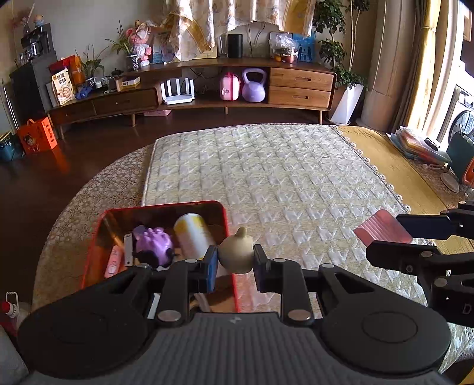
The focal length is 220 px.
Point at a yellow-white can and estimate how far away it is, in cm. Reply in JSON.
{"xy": [191, 234], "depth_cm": 27.1}
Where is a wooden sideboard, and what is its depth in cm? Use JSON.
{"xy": [207, 89], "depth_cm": 173.8}
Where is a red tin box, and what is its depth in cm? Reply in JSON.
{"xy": [166, 207], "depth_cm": 29.8}
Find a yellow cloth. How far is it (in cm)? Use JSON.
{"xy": [400, 172], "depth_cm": 46.4}
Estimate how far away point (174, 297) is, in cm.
6.9
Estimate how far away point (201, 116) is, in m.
1.76
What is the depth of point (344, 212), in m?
0.37
